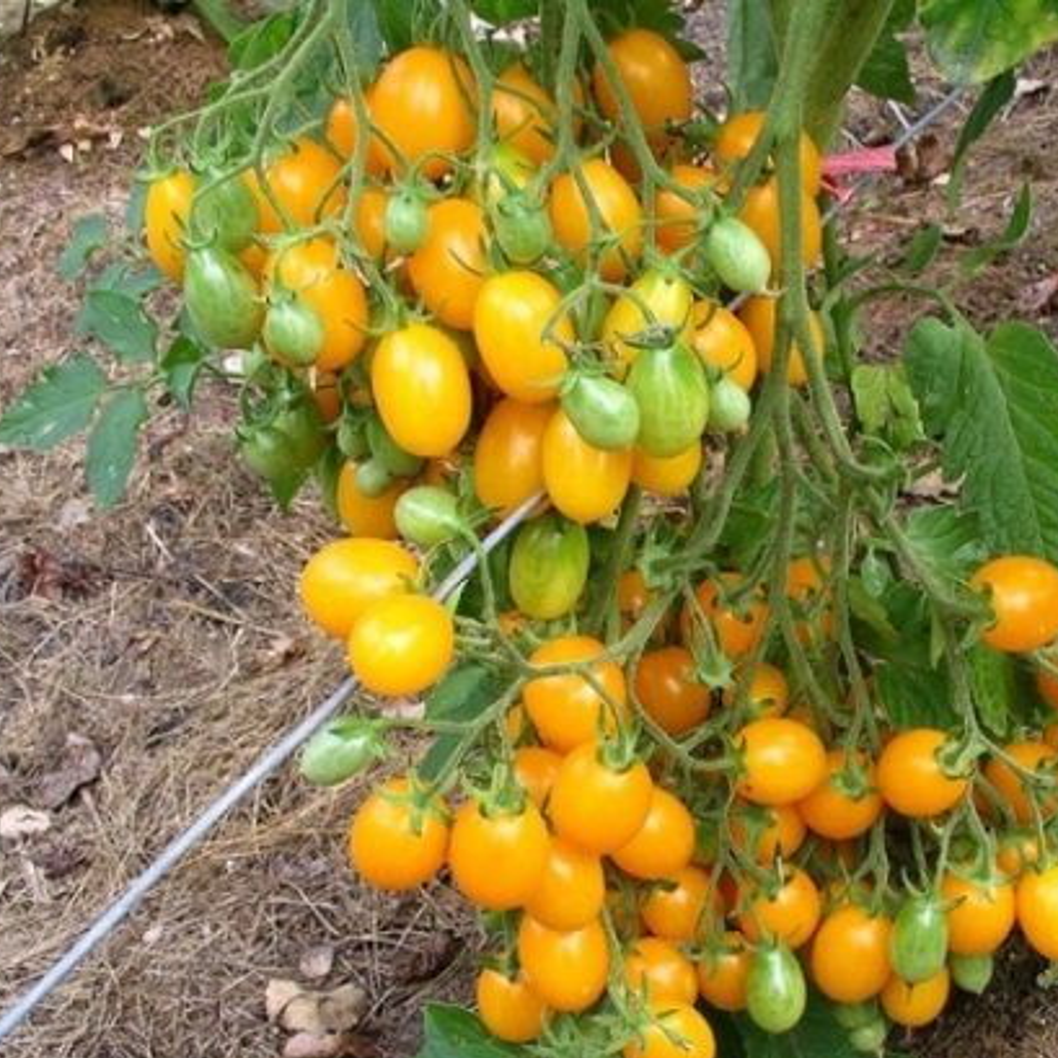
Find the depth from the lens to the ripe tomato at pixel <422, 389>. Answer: 669 mm
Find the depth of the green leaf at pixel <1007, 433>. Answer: 779 mm
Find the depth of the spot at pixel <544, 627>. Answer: 741 mm
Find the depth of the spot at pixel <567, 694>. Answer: 725 mm
